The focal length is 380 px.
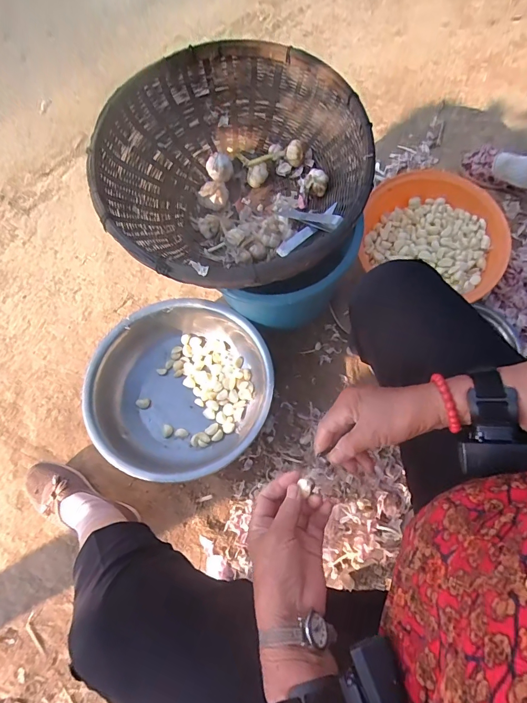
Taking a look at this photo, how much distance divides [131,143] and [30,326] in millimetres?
531

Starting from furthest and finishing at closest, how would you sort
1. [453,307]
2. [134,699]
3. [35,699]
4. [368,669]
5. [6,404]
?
[6,404], [35,699], [453,307], [134,699], [368,669]

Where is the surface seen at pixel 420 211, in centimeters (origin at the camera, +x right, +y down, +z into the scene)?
(34.5, -30.7, 83.2)

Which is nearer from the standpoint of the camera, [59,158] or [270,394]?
[270,394]

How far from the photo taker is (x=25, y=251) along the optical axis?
1040mm

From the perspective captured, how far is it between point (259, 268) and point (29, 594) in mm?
708

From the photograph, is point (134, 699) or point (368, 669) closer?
point (368, 669)

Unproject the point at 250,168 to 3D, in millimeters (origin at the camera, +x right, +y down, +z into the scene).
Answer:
(-23, -317, 655)

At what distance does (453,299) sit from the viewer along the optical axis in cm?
42.1

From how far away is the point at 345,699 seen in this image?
0.28 m

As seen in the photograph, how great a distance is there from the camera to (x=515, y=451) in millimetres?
333

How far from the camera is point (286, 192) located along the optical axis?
665 millimetres

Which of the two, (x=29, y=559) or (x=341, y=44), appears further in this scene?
(x=341, y=44)

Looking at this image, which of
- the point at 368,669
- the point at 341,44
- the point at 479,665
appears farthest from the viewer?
the point at 341,44

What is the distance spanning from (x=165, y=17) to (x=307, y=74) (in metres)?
0.97

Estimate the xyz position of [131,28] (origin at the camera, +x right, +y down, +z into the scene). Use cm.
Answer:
(-43.9, -107.6, 126.0)

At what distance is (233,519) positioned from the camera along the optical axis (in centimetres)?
73.4

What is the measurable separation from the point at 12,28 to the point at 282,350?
171.4cm

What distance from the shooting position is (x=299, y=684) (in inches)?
10.72

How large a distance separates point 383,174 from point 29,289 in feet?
3.13

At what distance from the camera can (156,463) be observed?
0.71 meters

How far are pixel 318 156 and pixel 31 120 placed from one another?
3.464ft

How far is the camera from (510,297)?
82.2 cm
